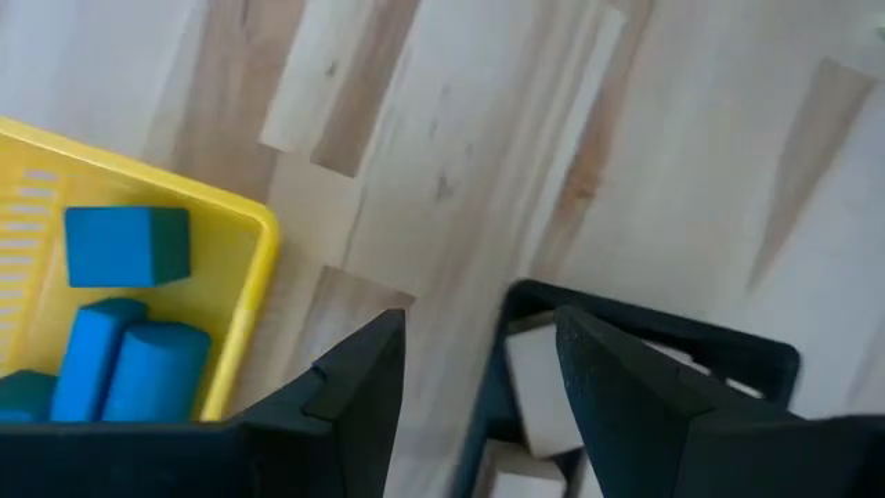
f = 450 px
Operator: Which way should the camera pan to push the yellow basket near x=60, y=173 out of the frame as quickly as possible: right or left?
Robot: right
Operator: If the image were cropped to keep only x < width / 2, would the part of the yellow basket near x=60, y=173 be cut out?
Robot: no
